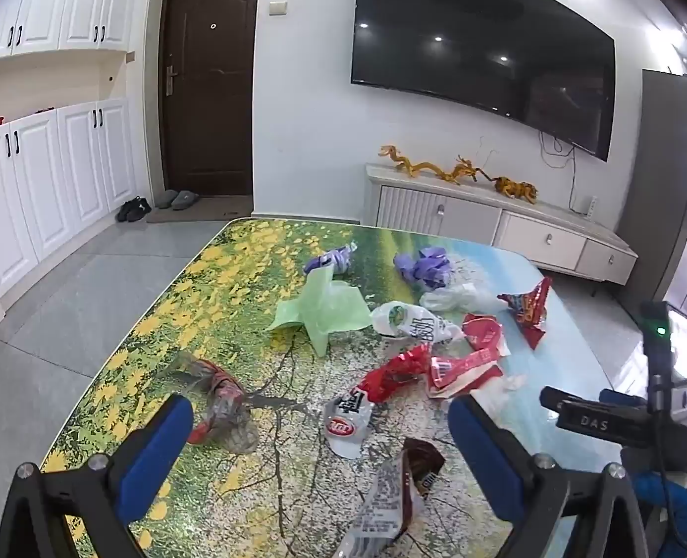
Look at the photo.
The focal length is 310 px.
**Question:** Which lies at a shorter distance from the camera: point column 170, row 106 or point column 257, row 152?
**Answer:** point column 257, row 152

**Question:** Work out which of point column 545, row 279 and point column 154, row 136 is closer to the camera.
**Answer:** point column 545, row 279

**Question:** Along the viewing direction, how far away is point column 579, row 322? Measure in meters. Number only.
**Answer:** 1.2

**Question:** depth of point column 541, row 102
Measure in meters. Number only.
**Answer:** 1.1

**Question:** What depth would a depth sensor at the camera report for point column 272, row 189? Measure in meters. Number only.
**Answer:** 1.6

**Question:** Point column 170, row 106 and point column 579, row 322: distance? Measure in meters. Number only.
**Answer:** 3.1

